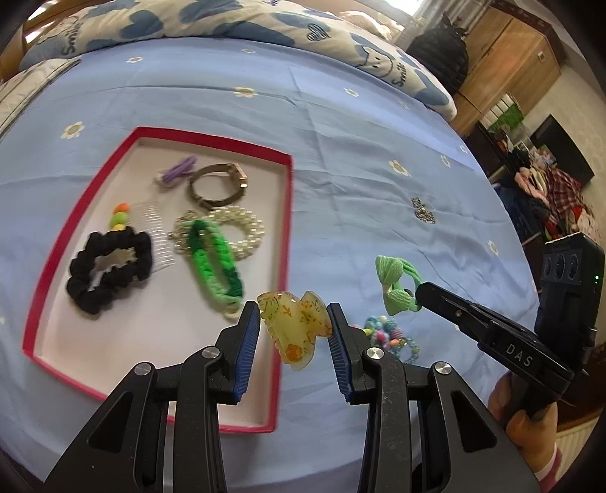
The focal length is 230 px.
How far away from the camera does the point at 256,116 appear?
1.085ft

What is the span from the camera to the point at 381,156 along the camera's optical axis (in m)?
0.403

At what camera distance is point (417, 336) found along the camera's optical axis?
0.764 feet

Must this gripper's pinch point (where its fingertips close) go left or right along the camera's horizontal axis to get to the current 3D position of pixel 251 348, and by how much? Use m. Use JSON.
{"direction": "left", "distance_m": 0.017}

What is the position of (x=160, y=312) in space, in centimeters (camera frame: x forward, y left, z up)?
(16.3, 10.7, -5.1)

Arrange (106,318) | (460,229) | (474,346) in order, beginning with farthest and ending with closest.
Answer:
(460,229), (474,346), (106,318)

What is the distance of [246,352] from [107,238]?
0.505 ft

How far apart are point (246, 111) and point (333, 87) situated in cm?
33.1

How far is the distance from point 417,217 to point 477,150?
196.4cm

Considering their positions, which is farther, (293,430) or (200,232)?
(200,232)

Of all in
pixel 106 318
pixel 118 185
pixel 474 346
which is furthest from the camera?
pixel 474 346

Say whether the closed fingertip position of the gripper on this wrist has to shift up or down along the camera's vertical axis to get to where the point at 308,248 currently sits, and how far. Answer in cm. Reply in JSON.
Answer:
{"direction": "up", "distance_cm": 3.5}

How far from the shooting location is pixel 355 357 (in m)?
0.076

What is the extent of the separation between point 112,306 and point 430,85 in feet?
4.294

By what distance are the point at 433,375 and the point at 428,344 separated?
0.218m

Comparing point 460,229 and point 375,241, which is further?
point 460,229

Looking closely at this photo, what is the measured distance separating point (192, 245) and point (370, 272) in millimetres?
191

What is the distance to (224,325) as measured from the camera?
0.177 m

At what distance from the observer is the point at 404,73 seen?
27.13 inches

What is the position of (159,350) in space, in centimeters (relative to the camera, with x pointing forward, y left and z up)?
(14.7, 10.3, -7.8)

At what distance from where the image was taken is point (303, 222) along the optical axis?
26.1cm

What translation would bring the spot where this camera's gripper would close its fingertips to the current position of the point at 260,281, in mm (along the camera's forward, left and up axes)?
(76, 28, 6)

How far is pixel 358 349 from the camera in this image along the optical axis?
0.268 ft

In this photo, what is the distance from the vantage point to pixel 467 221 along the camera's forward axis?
1.396 ft

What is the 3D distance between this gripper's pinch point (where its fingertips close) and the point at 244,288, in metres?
0.080

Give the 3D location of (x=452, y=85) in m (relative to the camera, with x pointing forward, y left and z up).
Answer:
(1.375, -1.482, 1.515)

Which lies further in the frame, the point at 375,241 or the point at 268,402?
the point at 375,241
